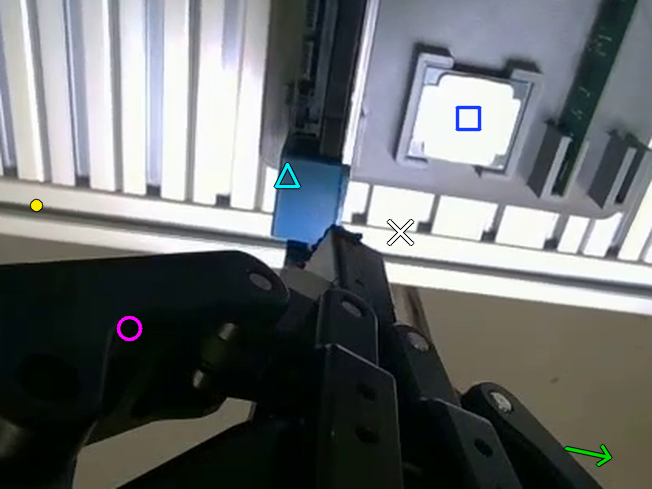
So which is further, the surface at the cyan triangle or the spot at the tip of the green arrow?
The spot at the tip of the green arrow is the farther one.

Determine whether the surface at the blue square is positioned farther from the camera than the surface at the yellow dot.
no

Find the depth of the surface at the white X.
Roughly 0.369 metres from the viewpoint.

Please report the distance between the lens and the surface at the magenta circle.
Looks like 0.089 metres.

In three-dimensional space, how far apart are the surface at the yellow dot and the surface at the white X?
It's about 0.218 metres.

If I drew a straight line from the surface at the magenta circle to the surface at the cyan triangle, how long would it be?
It comes to 0.101 metres.

